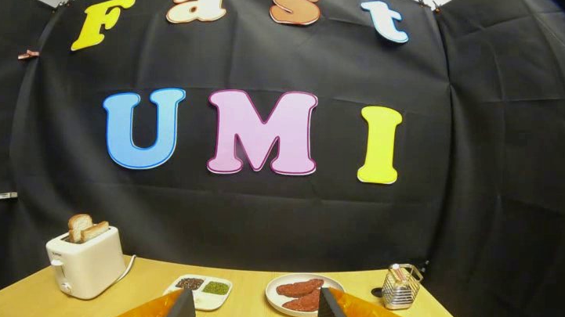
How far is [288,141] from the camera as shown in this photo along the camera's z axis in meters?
0.82

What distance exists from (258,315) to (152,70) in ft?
3.05

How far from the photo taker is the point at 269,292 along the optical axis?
544 millimetres

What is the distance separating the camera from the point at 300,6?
2.840 ft

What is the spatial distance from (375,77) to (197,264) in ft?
3.27

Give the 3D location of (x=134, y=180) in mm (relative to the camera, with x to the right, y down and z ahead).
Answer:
(-504, 74, 772)

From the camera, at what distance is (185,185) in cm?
78.7

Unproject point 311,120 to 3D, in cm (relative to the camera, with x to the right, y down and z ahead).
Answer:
(9.6, -14.6, 83.4)

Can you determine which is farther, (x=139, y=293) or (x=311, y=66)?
(x=311, y=66)

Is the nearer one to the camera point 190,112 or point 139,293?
point 139,293

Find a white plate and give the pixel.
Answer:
(302, 295)

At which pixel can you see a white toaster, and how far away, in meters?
[86,261], 0.413 meters

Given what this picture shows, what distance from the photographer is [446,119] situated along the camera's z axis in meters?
0.89

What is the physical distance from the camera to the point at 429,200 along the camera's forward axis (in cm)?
86.2

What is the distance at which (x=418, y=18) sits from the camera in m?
0.91

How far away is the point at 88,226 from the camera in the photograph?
511 millimetres

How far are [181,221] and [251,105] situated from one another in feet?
1.64

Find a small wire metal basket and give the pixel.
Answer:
[401, 286]

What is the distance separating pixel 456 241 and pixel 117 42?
161.1 cm

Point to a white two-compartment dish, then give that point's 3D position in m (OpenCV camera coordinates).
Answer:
(202,290), at (-0.195, 0.372, 0.532)

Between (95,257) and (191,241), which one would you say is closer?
(95,257)
